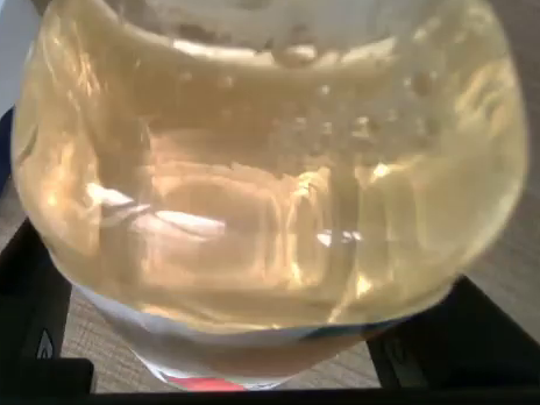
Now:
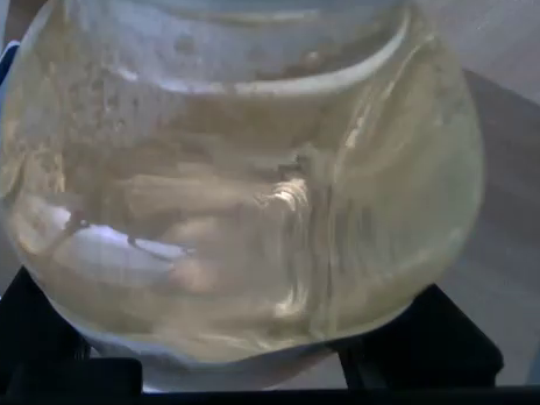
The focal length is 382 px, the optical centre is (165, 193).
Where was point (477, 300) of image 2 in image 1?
out of view
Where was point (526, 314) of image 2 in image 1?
out of view
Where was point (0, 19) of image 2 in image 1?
out of view
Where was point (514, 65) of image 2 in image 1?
out of view
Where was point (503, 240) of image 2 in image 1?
out of view
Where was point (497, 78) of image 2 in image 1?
out of view
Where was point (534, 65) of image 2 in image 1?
out of view
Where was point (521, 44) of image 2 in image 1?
out of view
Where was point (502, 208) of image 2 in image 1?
out of view
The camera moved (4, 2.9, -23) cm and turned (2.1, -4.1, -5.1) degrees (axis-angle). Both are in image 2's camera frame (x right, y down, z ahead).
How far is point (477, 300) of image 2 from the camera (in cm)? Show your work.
Match in image 1: out of view, so can't triangulate
Depth by eye ≈ 37.2 cm
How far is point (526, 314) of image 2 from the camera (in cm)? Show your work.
Match in image 1: out of view, so can't triangulate
Depth by eye ≈ 36.8 cm
